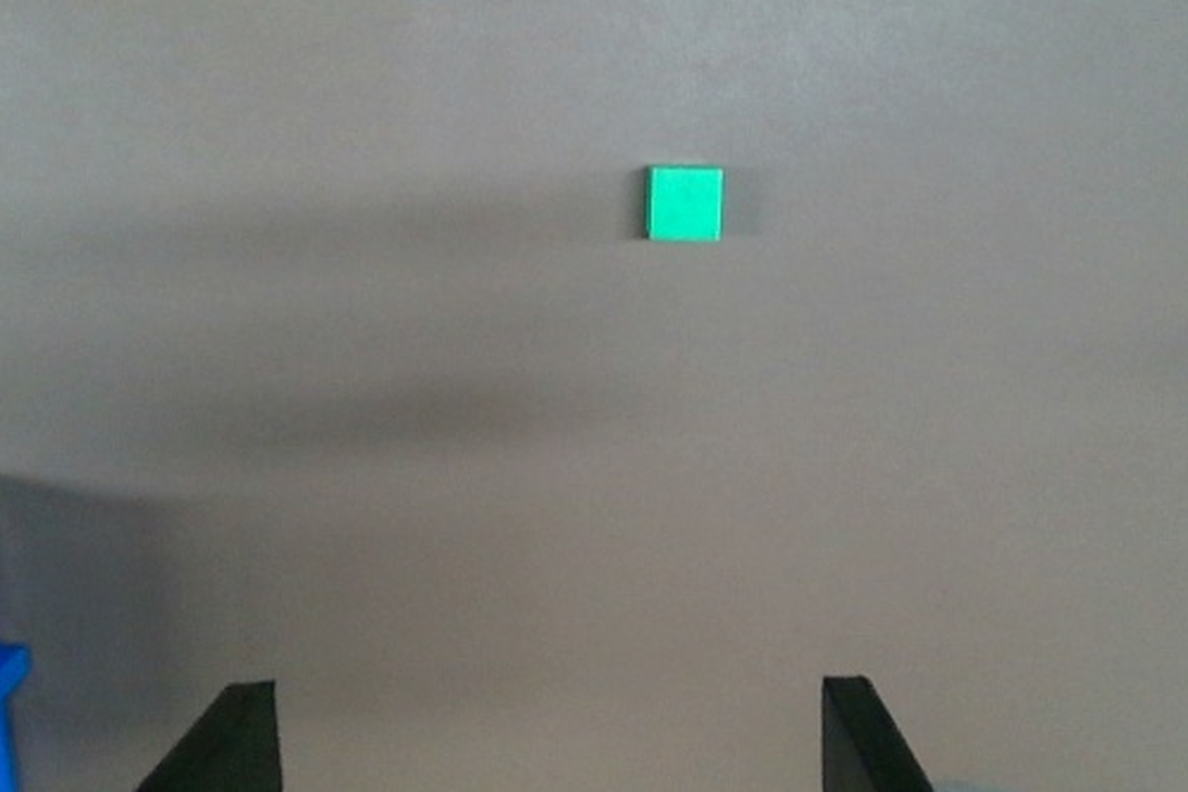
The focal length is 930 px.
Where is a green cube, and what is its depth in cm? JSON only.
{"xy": [683, 189], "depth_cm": 46.2}
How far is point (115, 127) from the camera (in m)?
0.477
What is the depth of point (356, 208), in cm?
49.0
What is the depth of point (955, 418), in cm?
52.3
